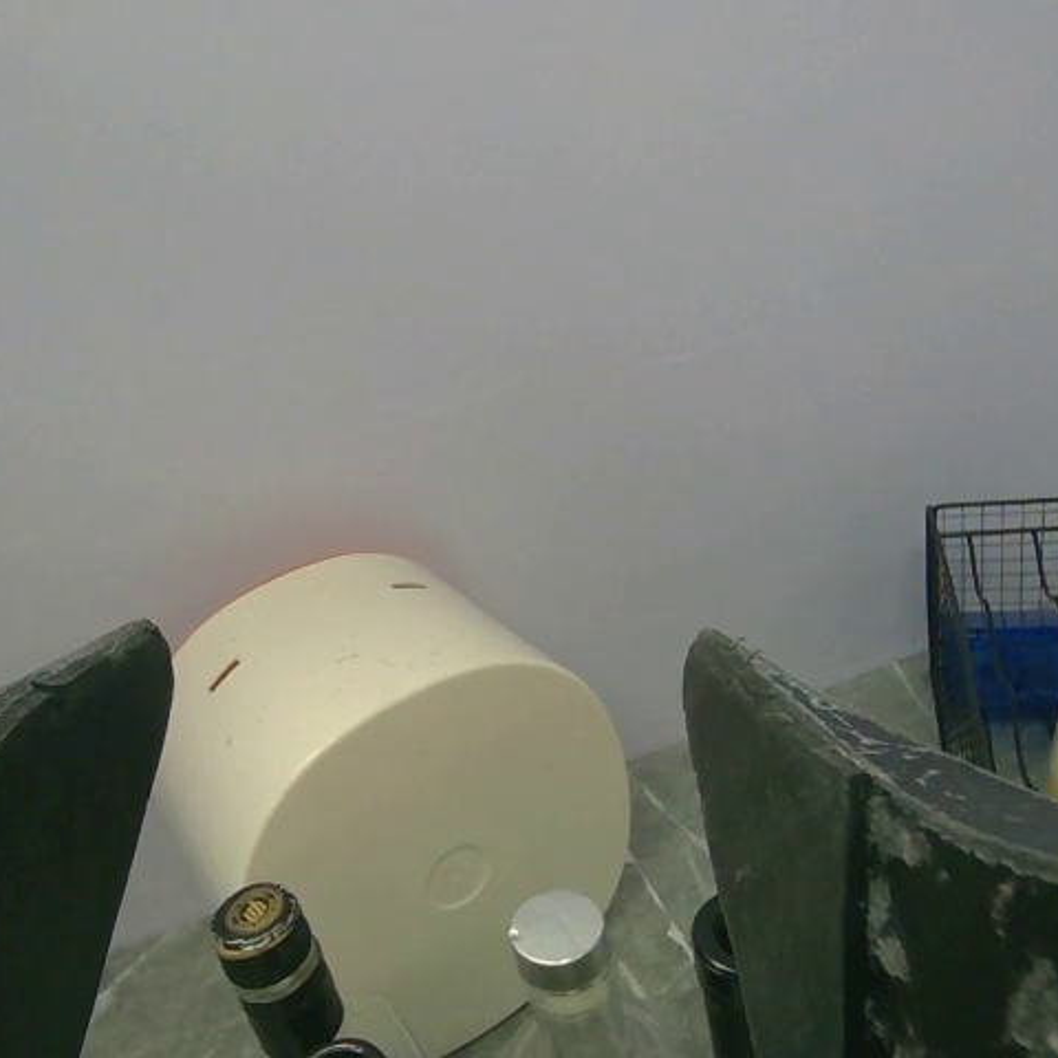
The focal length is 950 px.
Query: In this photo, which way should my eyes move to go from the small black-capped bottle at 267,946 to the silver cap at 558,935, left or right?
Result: right
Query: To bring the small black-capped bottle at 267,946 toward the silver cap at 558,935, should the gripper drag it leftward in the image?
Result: no
